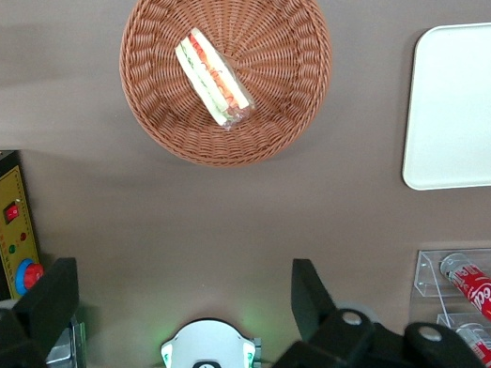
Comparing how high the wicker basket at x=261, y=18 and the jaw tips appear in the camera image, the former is higher.
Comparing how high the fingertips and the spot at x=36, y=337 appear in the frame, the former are higher.
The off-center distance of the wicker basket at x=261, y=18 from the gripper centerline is 81mm right.
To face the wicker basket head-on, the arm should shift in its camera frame up.
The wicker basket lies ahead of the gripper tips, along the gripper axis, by 390mm.
